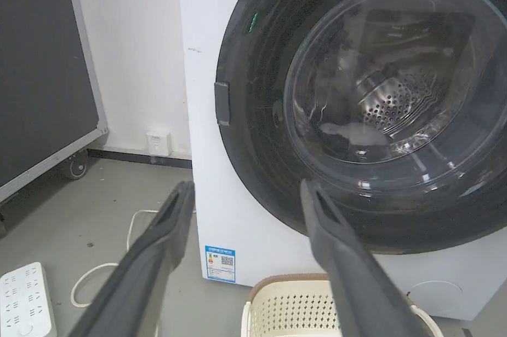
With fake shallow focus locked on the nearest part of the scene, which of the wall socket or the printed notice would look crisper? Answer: The printed notice
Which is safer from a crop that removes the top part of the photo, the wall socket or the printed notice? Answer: The printed notice
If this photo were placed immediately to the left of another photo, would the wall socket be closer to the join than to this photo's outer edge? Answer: No
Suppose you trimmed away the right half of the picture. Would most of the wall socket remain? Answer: Yes
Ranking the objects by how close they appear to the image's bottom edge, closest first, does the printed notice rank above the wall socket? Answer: Yes
